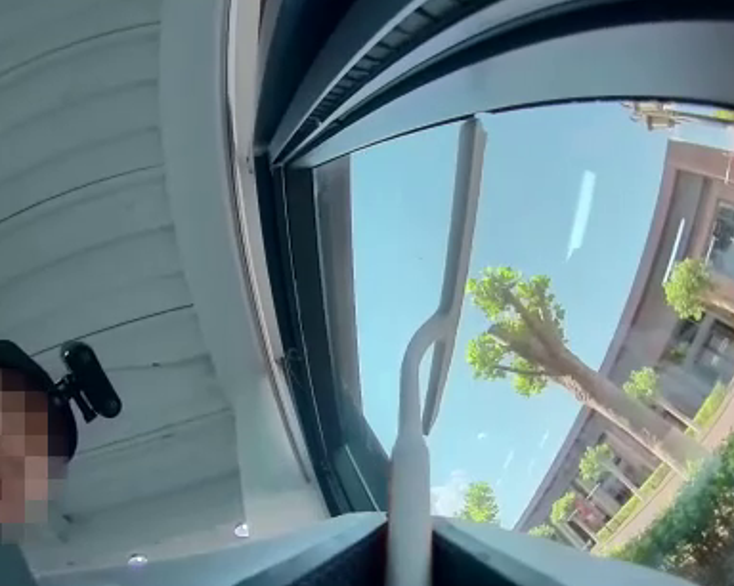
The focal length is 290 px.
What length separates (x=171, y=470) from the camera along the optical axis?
155.9 centimetres

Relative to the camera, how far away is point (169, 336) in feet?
4.630

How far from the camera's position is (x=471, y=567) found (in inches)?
2.06

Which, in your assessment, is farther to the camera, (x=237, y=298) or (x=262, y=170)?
(x=237, y=298)

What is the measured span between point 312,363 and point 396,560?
575 millimetres

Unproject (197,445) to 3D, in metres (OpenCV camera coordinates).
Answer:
(-1.145, 0.919, 1.605)

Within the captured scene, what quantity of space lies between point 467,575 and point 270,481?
0.906 m

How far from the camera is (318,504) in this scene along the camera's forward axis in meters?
0.659

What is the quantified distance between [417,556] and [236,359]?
58.12 inches

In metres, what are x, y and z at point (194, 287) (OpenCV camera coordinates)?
(-0.797, -0.057, 1.295)

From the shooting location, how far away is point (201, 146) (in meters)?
1.082

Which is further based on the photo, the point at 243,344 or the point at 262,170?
the point at 243,344

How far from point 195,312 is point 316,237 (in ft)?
3.872

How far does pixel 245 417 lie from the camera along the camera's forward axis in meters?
1.040

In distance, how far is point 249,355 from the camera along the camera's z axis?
1.340 m

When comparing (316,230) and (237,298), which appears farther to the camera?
(237,298)

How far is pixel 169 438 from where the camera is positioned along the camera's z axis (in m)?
1.521

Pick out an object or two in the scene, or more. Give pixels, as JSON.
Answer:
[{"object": "squeegee", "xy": [402, 474]}]
